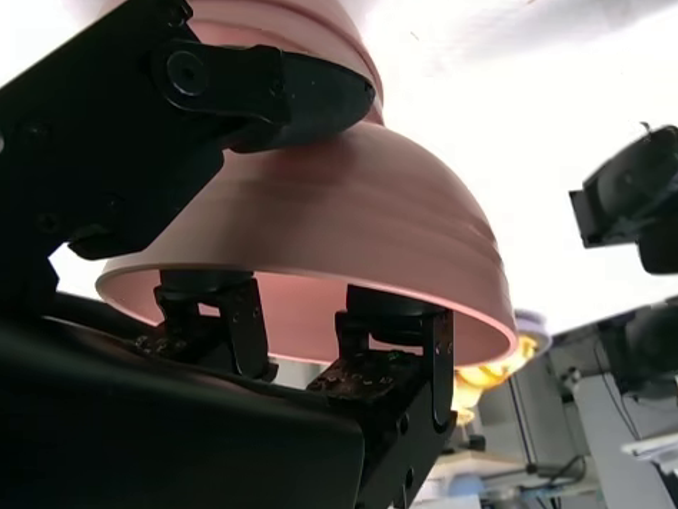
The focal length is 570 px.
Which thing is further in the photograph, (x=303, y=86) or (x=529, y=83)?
(x=529, y=83)

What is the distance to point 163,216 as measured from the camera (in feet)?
0.281

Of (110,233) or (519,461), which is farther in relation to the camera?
(519,461)

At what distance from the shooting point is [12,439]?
0.184ft

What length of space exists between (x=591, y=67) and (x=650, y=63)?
3.6cm

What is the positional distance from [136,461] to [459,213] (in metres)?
0.096

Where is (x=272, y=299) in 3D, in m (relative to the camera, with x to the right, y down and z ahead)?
(-0.027, 0.018, 0.231)

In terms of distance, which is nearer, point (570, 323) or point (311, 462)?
point (311, 462)

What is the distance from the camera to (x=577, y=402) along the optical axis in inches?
119.92

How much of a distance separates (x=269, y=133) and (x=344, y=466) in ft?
0.185

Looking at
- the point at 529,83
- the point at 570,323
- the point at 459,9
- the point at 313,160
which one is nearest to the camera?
the point at 313,160

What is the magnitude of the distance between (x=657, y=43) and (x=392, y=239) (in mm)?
268

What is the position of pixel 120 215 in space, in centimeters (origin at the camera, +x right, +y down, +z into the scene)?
(-3.0, -0.5, 8.1)

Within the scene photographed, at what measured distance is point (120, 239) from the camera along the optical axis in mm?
82

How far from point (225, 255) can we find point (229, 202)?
12 mm

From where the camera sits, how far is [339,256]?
11.3cm

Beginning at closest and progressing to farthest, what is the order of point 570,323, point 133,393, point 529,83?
point 133,393, point 529,83, point 570,323

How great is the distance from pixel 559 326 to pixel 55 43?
0.640m

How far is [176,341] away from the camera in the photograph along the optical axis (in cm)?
12.3

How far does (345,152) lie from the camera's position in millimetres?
127

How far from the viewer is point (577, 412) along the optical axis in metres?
3.116

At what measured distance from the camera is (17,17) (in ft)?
0.851

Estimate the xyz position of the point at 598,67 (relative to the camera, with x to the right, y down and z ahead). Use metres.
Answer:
(0.146, -0.105, 0.312)
